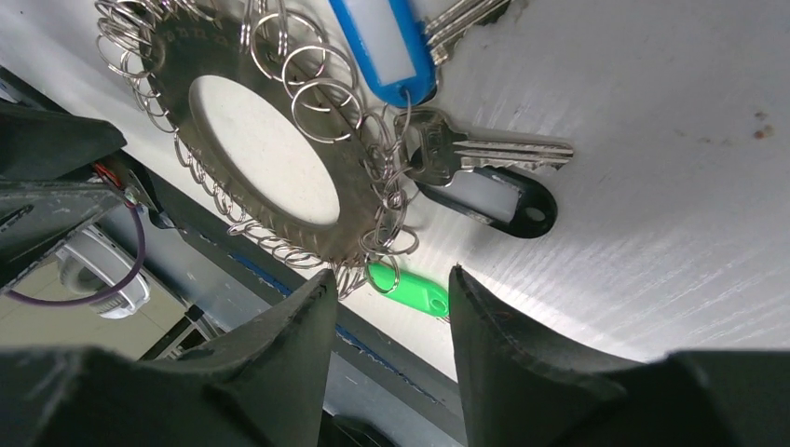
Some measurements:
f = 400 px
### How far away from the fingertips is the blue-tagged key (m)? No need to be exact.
0.08

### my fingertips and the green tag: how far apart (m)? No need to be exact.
0.05

